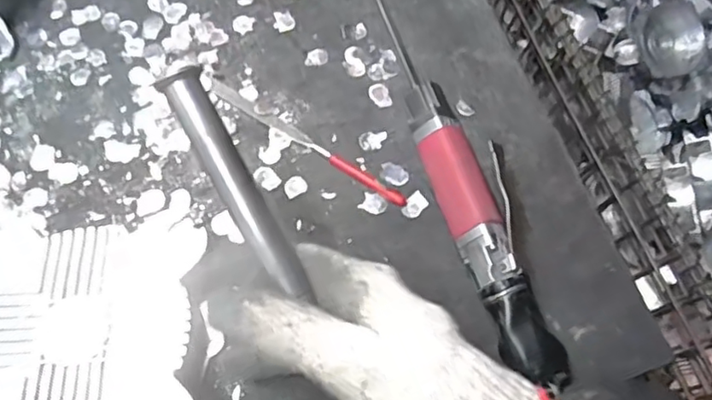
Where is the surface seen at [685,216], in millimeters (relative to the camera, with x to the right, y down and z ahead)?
(527, 26, 991)

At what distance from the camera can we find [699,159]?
0.96 m

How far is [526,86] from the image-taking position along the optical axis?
0.46 m

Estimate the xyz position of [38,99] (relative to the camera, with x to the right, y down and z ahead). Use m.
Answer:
(-0.227, -0.072, 0.448)

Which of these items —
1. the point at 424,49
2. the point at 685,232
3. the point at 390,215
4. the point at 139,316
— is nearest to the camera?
the point at 139,316

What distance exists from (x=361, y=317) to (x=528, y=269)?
161 millimetres

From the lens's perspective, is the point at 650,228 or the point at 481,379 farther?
the point at 650,228

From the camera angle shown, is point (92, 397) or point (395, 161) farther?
point (395, 161)

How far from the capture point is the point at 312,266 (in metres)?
0.32

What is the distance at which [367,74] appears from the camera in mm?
462

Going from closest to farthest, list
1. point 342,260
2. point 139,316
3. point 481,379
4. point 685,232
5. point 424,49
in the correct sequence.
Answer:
point 481,379 → point 342,260 → point 139,316 → point 424,49 → point 685,232

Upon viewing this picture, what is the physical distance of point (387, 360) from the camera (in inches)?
10.72

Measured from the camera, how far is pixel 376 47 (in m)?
0.47

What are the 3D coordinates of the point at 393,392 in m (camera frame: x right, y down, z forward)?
(0.016, 0.082, 0.267)

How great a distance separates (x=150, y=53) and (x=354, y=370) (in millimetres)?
308

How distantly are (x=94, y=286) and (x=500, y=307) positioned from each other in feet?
0.77

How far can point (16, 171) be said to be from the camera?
0.43 m

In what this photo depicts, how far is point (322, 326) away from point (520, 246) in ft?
0.60

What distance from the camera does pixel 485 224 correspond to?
382 mm

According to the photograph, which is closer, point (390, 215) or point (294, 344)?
point (294, 344)

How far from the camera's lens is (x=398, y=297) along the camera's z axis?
0.29 m

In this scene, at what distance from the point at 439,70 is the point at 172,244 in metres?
0.23

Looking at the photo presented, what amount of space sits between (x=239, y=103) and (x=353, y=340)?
0.23 metres
